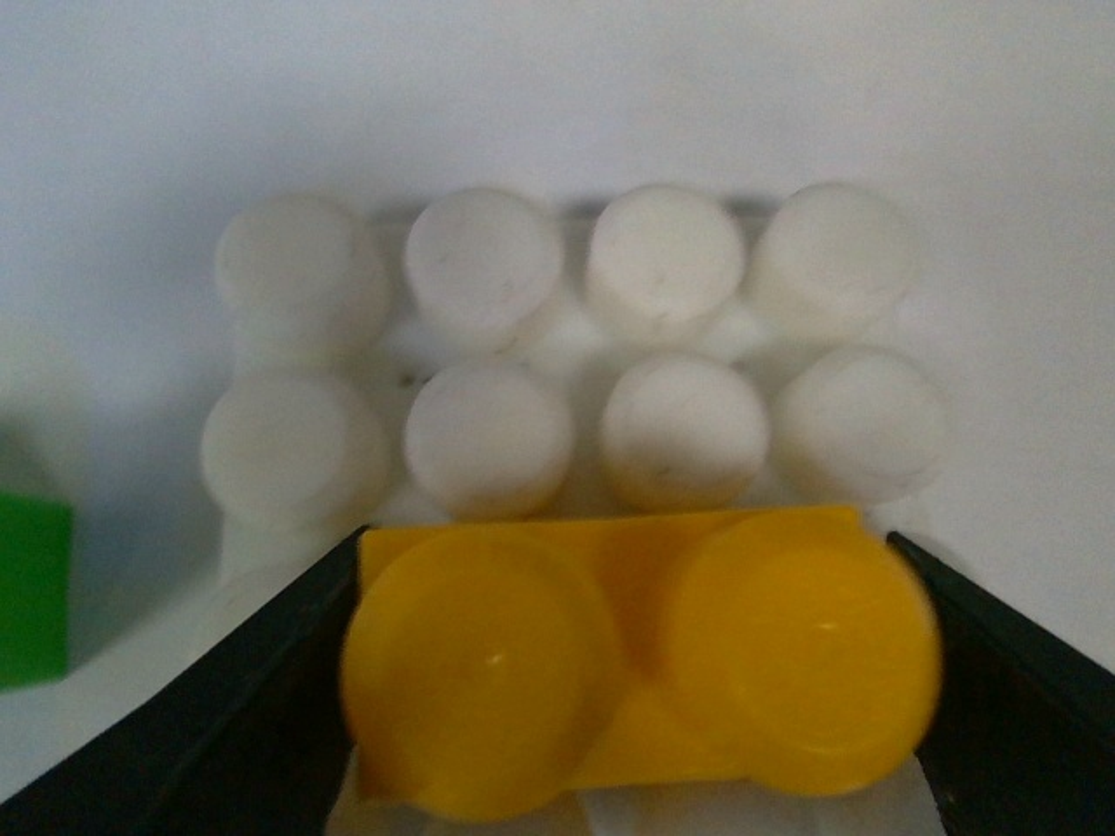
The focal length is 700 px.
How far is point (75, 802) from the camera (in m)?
0.06
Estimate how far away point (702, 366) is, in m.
0.11
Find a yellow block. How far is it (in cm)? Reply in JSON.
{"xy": [528, 660], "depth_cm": 6.7}
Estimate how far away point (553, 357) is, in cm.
12.4
